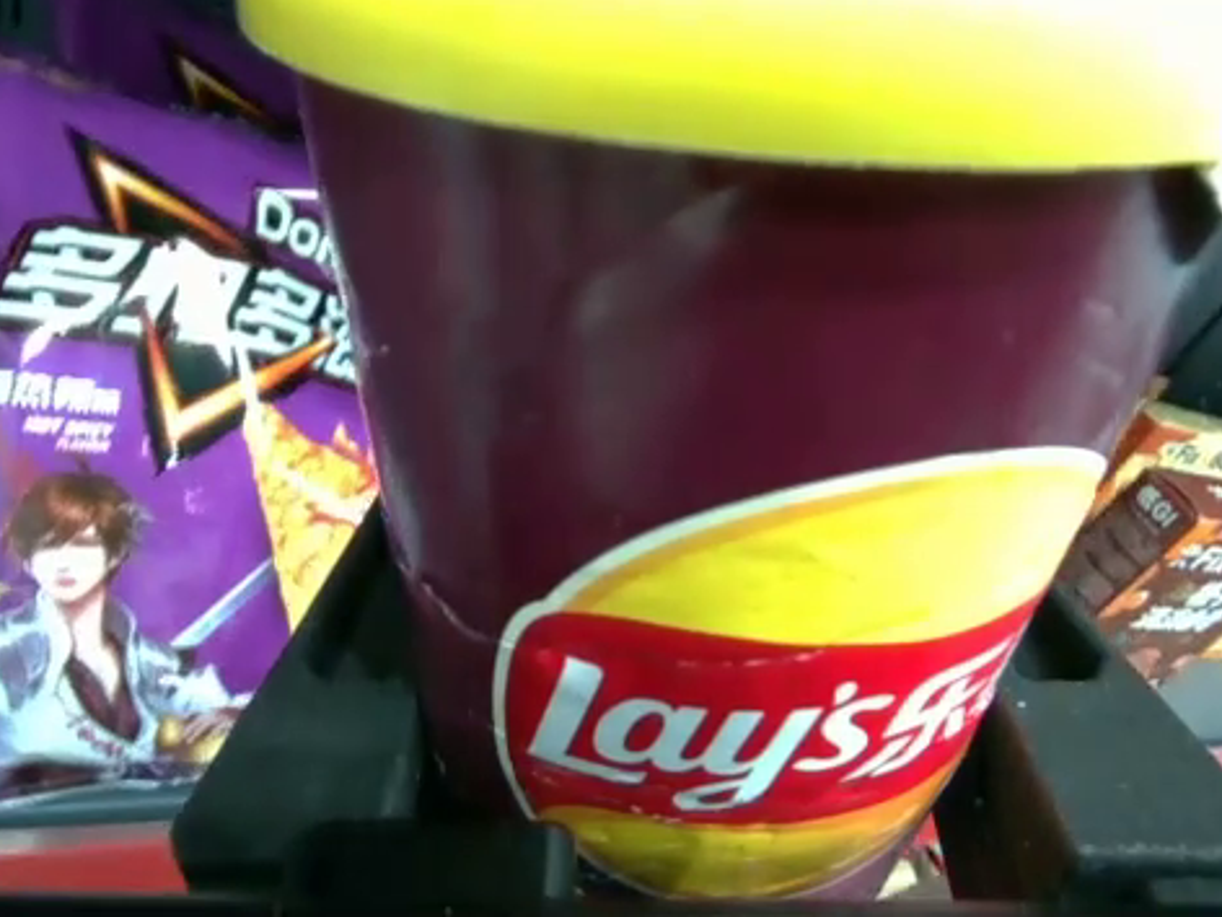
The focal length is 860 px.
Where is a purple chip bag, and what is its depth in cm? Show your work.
Position in the image: (143, 467)
Edges: (58, 790), (168, 112)
Size in the image = sqrt((168 - 58)^2 + (790 - 112)^2) = 687 px
Physical size ≈ 20.7 cm
Depth = focal length * physical size / size in the image = 860 * 20.7 / 687 = 25.9 cm
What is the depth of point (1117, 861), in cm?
6.7
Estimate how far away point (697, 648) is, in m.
0.061
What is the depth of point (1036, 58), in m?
0.039
